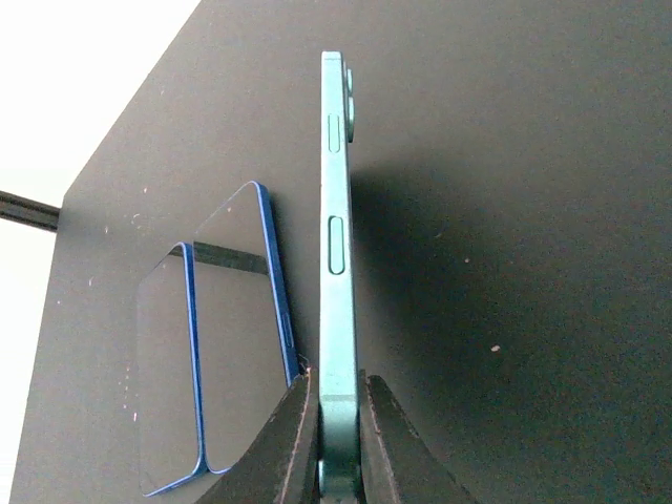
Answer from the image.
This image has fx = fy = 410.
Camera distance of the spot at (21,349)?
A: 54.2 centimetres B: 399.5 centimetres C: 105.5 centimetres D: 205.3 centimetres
A: 54.2 centimetres
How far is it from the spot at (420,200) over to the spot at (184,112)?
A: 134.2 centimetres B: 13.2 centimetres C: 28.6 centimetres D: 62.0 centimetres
C: 28.6 centimetres
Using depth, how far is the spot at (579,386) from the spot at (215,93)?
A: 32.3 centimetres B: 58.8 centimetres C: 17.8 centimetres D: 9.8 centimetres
A: 32.3 centimetres
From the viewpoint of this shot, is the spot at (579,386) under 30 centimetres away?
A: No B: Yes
B: Yes
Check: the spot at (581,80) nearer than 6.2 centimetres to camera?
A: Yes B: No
B: No
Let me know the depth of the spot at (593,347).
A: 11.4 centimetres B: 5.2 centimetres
A: 11.4 centimetres
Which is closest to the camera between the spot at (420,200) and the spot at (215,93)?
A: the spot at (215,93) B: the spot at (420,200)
B: the spot at (420,200)
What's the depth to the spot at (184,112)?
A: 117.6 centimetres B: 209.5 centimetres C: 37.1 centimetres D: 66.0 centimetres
C: 37.1 centimetres
